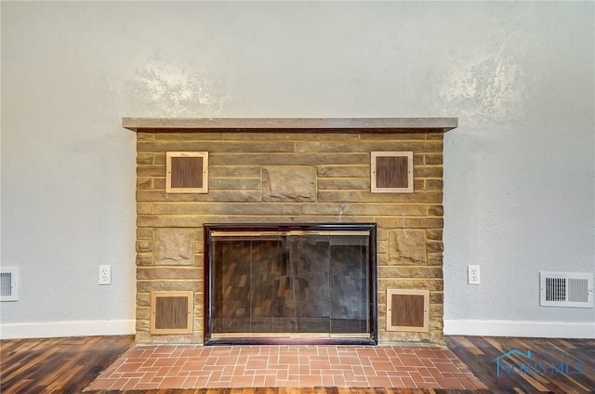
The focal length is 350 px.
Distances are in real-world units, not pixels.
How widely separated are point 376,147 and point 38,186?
2.31 meters

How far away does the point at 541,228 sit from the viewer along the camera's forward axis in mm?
2434

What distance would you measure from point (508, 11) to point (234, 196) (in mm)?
2284

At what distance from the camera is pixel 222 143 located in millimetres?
2273

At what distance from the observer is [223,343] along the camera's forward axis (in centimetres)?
224

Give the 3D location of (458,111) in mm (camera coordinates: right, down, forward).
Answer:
(1126, -600, 2445)

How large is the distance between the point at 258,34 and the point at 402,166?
135 cm

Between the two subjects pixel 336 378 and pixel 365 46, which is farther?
pixel 365 46

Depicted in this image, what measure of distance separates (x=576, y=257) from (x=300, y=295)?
193 centimetres

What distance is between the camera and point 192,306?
2.26 meters

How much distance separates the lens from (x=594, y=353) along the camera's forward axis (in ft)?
7.20

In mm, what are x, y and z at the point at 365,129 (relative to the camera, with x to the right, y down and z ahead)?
(435, -429, 2229)

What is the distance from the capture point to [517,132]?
2.44 metres

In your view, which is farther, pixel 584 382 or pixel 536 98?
pixel 536 98

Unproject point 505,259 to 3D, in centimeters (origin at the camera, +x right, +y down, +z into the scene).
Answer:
(145, 44, 245)

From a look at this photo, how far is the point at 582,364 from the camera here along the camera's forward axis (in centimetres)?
205

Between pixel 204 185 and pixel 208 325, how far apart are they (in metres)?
0.90

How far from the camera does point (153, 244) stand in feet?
7.46

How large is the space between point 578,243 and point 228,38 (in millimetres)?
2823

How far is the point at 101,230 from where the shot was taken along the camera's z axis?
2428mm

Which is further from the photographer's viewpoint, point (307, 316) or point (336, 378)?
point (307, 316)
